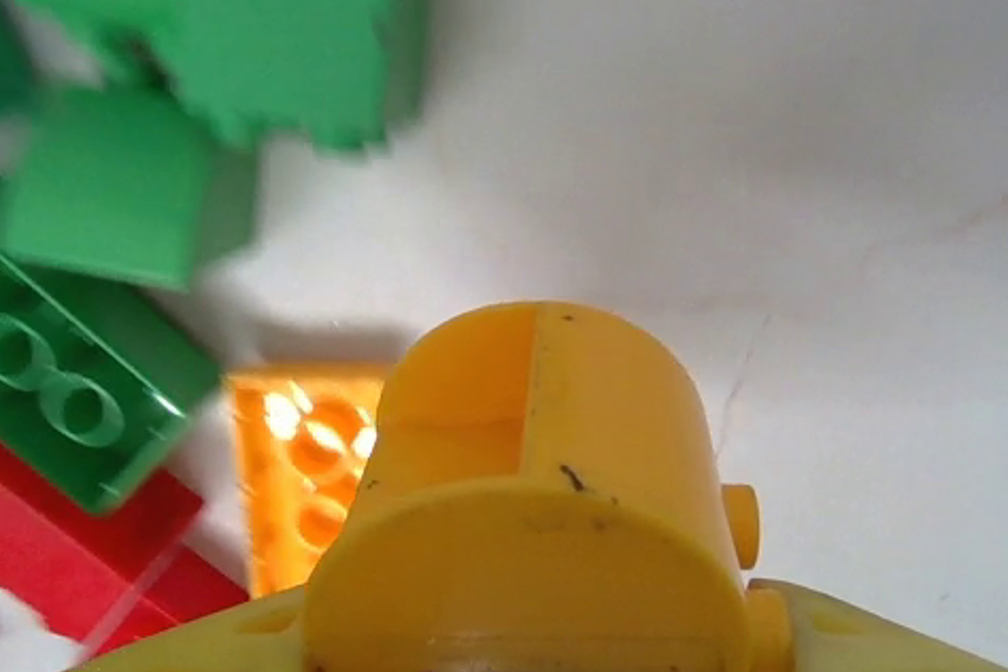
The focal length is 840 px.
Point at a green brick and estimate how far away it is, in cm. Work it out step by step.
Location: (124, 190)
Edge pixels: (114, 277), (150, 91)
Size in the image = sqrt((150 - 114)^2 + (277 - 91)^2) = 189 px
Actual size ≈ 3.2 cm
Depth = focal length * actual size / size in the image = 840 * 3.2 / 189 = 14.2 cm
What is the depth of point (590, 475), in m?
0.065
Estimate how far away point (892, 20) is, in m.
0.147
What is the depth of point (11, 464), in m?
0.153
